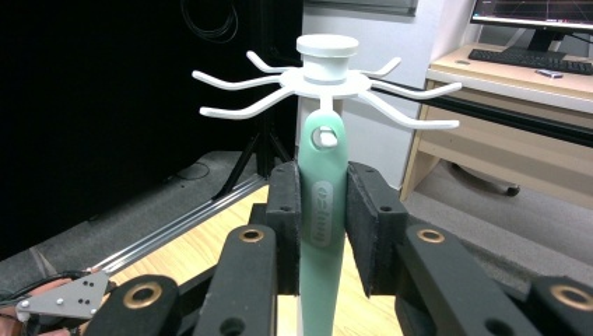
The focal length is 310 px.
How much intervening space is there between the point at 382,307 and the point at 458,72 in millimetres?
1082

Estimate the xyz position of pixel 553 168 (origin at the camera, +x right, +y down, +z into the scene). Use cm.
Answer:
(99.3, 0.4, 116.5)

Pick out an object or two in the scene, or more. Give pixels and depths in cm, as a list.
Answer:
- spatula (322, 161): 9.2 cm
- keyboard (525, 63): 123.4 cm

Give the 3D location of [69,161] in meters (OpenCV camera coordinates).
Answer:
(-0.935, -0.025, 1.245)

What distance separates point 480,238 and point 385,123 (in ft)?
2.343

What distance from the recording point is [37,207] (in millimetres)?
1215

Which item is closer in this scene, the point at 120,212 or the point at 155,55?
the point at 155,55

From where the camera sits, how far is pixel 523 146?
1.202 m

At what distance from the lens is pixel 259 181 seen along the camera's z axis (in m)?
1.850

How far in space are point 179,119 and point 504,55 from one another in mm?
1577

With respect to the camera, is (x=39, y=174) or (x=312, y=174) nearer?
(x=312, y=174)

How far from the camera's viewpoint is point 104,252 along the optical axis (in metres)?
1.359

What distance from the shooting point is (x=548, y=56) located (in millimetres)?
1308

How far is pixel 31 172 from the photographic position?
1149mm

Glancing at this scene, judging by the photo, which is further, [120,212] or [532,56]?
[120,212]

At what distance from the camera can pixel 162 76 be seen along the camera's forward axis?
1426 mm

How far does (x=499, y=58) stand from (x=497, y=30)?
0.548 m

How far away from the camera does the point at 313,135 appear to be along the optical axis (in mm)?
91
